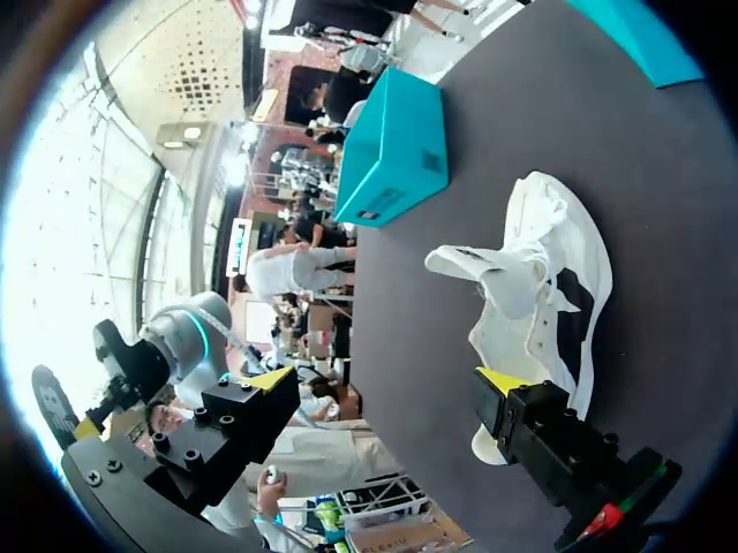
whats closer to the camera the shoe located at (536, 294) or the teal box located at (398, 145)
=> the shoe
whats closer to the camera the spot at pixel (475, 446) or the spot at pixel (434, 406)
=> the spot at pixel (475, 446)
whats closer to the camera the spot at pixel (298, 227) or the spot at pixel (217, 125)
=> the spot at pixel (298, 227)
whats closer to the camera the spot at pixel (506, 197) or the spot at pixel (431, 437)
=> the spot at pixel (506, 197)
